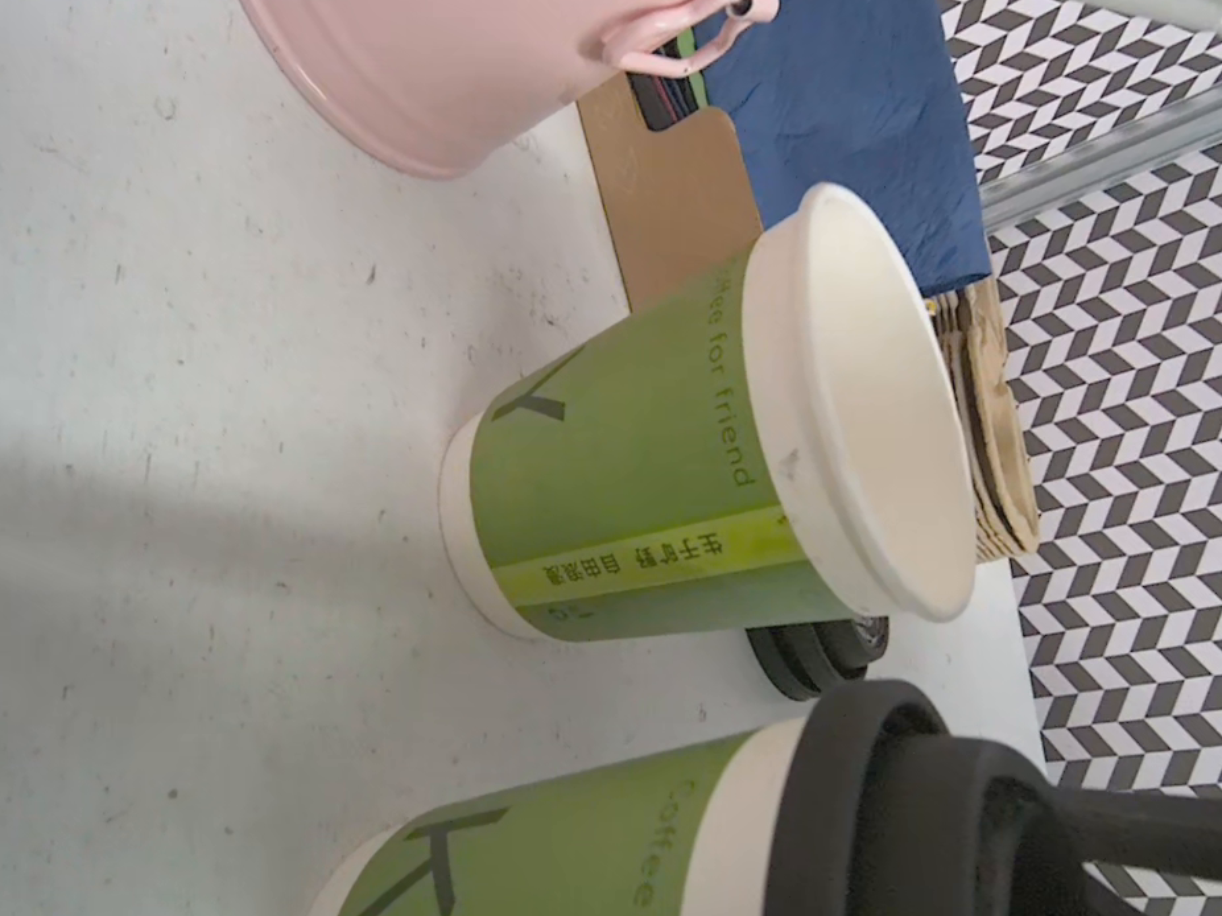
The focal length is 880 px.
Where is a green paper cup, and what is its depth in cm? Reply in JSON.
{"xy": [713, 473], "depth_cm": 18.5}
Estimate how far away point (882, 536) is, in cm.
17.4
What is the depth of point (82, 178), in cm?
16.6
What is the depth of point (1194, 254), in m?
0.779
